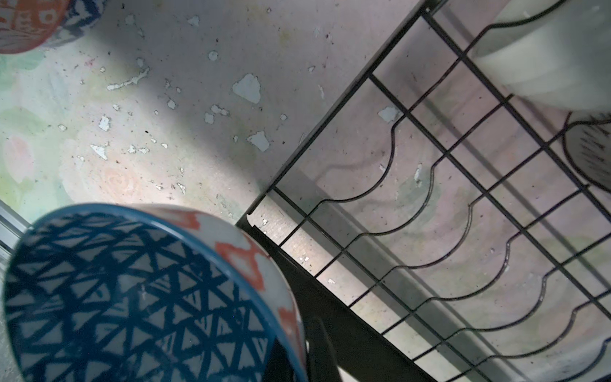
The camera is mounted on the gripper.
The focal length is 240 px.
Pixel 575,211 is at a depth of 17.5 cm.
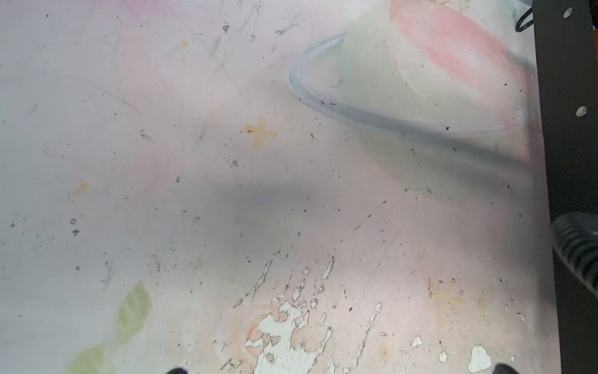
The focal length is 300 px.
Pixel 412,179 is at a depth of 24.3 cm.
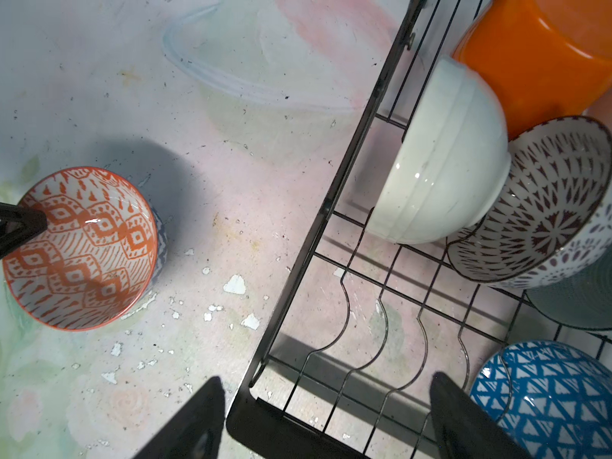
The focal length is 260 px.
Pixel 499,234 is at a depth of 20.5 cm.
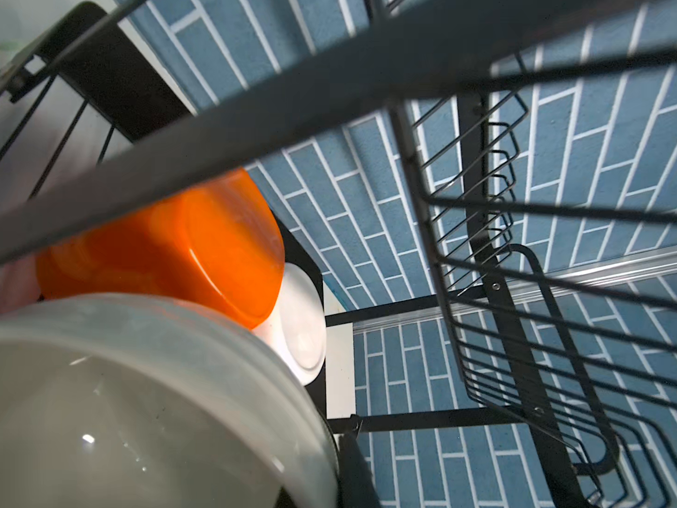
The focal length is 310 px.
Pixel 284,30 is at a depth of 31.0 cm.
